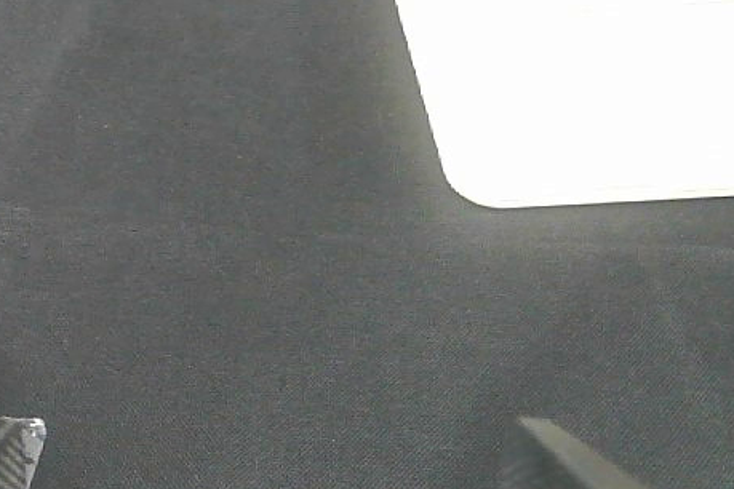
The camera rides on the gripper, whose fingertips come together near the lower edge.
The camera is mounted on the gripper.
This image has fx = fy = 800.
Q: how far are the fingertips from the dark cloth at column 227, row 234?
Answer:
35.6 cm
